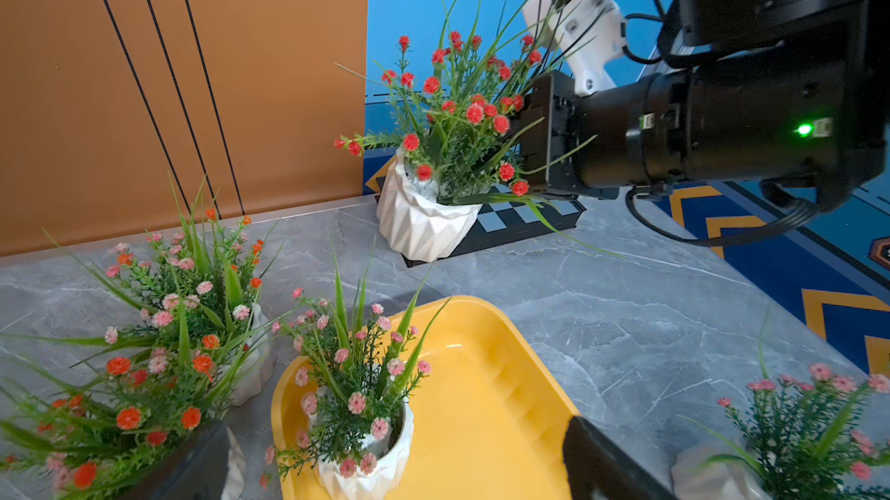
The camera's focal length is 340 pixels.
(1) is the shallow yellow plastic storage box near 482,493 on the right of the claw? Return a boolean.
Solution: true
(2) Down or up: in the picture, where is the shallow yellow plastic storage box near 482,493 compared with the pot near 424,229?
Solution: down
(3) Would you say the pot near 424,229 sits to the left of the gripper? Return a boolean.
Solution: false
